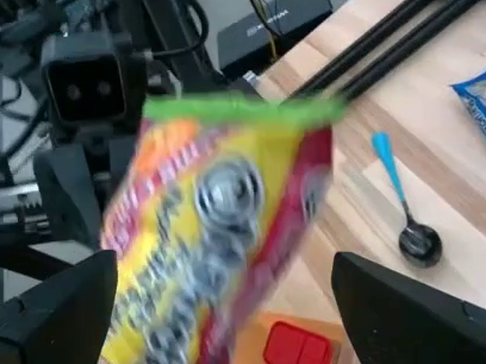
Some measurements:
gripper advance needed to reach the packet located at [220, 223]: 0.5 in
